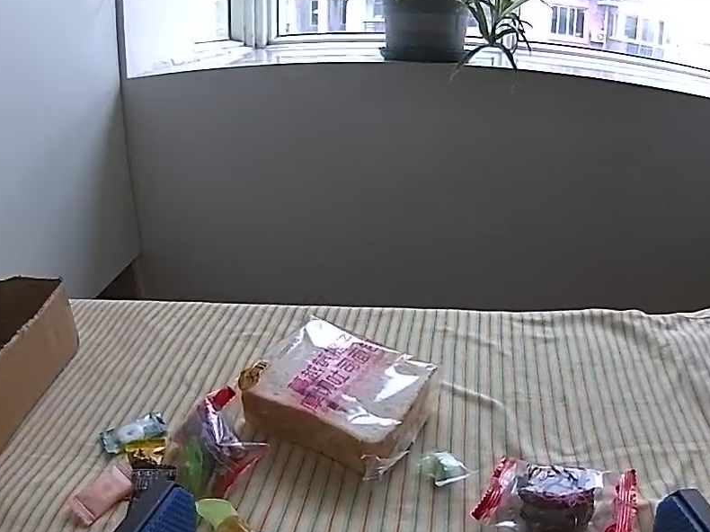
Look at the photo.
width (the bagged bread loaf) ... 11 cm
foreground pick, the potted plant vs the bagged bread loaf ... The bagged bread loaf
line length the potted plant at (x=425, y=13) to the bagged bread loaf at (x=350, y=398) ... 63 cm
